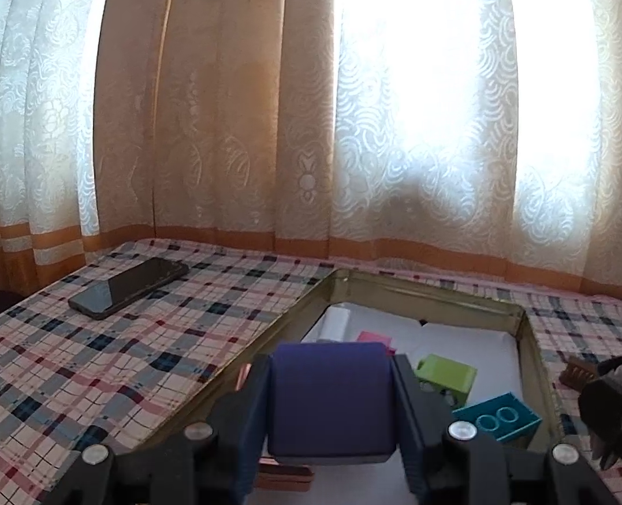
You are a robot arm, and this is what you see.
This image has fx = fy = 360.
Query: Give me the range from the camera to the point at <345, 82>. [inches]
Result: 16.9 inches.
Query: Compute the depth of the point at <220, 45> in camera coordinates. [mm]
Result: 450 millimetres.
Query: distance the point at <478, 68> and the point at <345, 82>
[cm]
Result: 18.1 centimetres.
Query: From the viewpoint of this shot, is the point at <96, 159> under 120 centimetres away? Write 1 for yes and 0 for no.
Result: 1
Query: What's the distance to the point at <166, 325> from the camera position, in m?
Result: 0.326 metres.
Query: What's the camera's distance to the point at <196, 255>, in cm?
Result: 52.6 centimetres.
